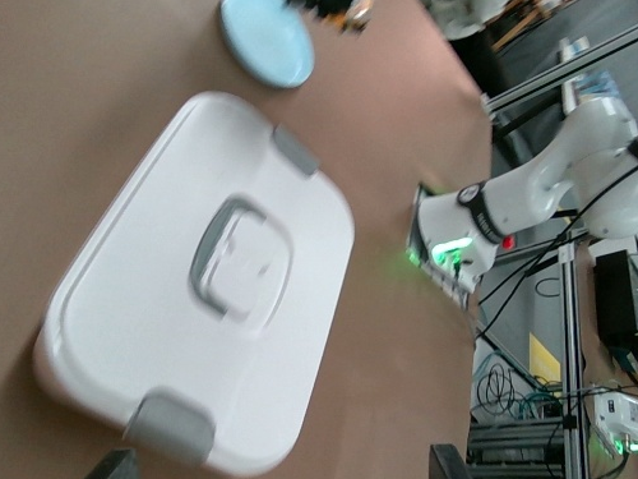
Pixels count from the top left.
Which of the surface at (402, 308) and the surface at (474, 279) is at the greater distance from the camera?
surface at (474, 279)
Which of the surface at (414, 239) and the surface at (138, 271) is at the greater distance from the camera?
surface at (414, 239)
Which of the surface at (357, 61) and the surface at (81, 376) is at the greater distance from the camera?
surface at (357, 61)
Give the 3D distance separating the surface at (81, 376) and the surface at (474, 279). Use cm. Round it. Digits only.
92
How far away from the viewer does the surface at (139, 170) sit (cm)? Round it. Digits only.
42
